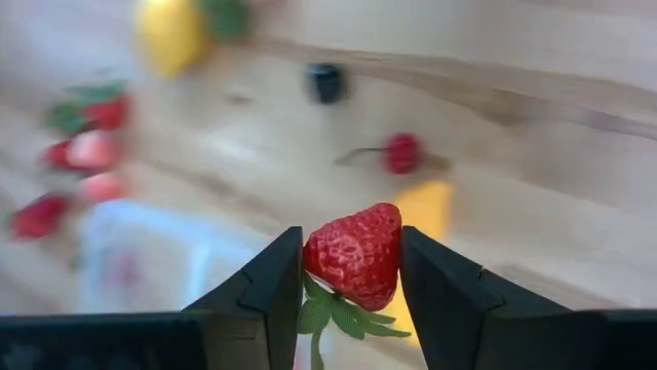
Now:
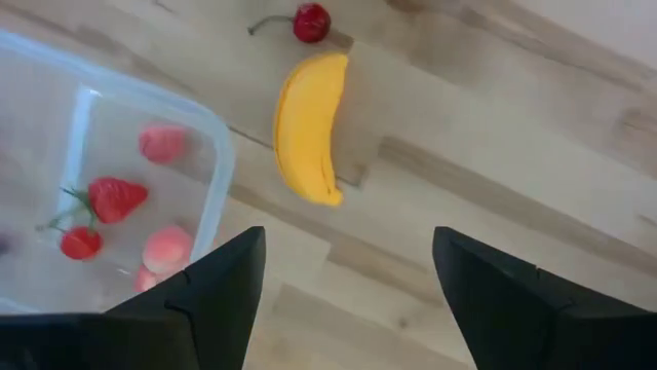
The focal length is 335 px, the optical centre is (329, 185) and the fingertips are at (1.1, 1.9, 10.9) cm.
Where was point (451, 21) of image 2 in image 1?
[571, 127]
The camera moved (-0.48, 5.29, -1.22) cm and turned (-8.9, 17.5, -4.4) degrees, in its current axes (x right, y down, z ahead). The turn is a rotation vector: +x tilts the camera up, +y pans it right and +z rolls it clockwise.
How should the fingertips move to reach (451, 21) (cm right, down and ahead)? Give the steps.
Same point in image 1: (571, 127)
Lens distortion: small
Corrected for the turn = (571, 127) rotated by (8.9, -17.5, 4.4) degrees = (450, 98)
Parallax in y = 98 - 21 = 77 px
Pixels from centre = 98 - 185 = -87 px
Depth = (focal length * move down - pixels from centre * move ahead) / parallax = (335 * 5.29 - (-87) * (-1.22)) / 77 = (1772.15 - 106.14) / 77 = 1666.01 / 77 = 21.6 cm
Right of the camera = (x - centre x) * depth / focal length = (451 - 329) * 21.6 / 335 = 7.9 cm
Down from the camera = (y - centre y) * depth / focal length = (21 - 185) * 21.6 / 335 = -10.6 cm
Offset = (right, down, depth) - fingertips = (7.9, -10.6, 21.6) - (1.1, 1.9, 10.9) = (6.8, -12.5, 10.7) cm
Would closing now pinch that exact spot? no
